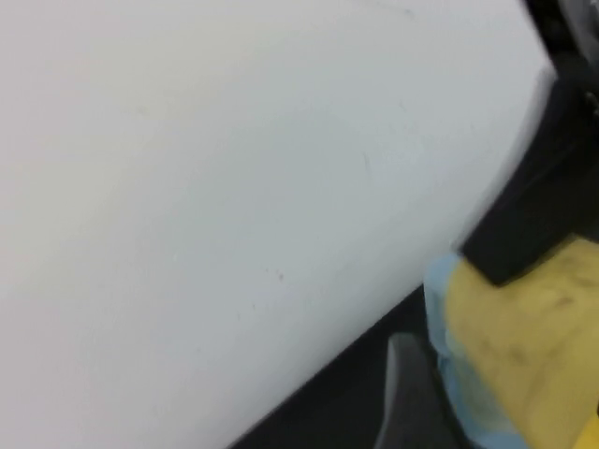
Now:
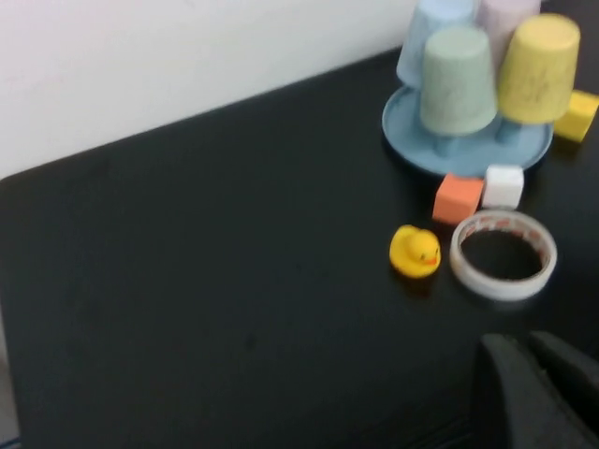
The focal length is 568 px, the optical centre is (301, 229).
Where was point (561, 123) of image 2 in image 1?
out of view
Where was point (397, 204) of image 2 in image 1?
out of view
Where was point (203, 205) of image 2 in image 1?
out of view
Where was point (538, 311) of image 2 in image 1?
out of view
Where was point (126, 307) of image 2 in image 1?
out of view
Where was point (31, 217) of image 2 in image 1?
out of view
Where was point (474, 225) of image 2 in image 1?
out of view
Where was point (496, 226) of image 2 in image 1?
out of view
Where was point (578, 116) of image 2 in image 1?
out of view
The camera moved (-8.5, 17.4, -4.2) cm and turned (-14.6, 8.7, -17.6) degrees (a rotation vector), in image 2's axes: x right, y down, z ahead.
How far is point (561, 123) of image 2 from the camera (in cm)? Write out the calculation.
Match in image 1: out of view, so can't triangulate
Depth by eye ≈ 62.8 cm
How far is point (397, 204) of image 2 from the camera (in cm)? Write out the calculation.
Match in image 1: out of view, so can't triangulate
Depth by eye ≈ 57.6 cm
